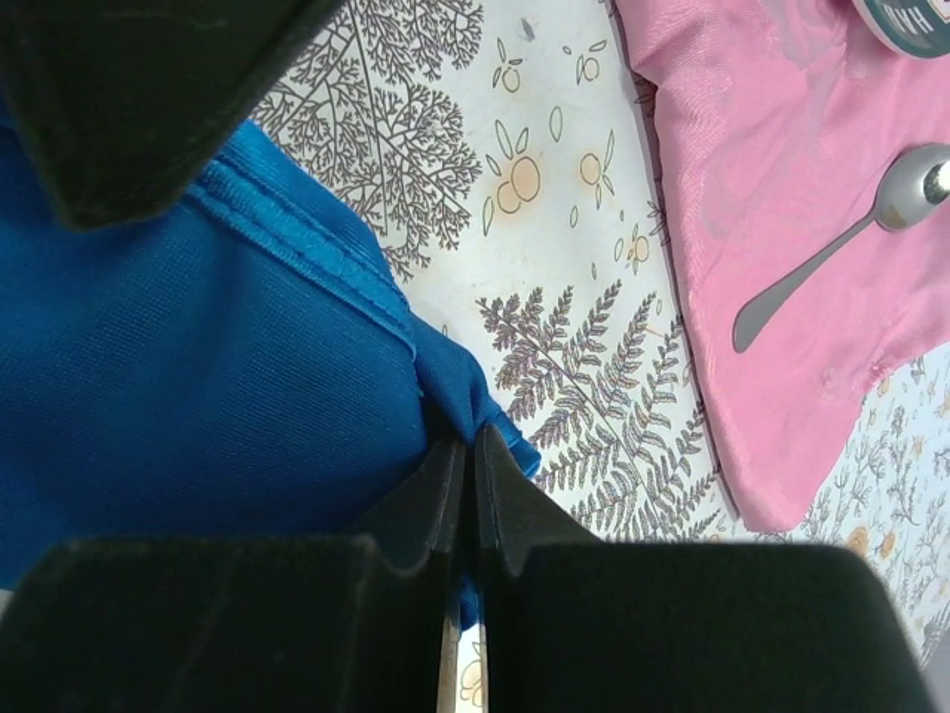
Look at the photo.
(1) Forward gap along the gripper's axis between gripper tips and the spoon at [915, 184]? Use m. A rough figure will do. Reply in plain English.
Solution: The spoon at [915, 184]: 0.15 m.
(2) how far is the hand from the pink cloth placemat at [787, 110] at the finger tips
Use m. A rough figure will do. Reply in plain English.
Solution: That's about 0.16 m.
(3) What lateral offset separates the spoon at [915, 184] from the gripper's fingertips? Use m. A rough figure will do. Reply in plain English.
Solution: Approximately 0.20 m right.
